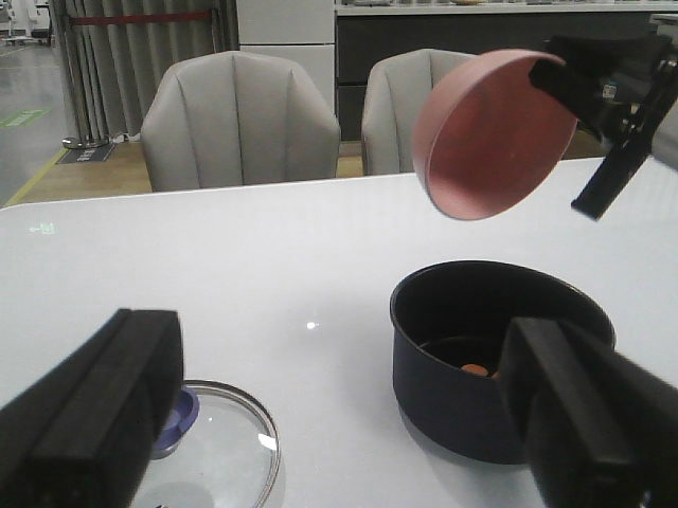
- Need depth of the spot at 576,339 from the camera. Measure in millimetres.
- 102mm
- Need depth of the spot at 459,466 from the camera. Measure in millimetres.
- 393mm
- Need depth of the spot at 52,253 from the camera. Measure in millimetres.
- 703mm
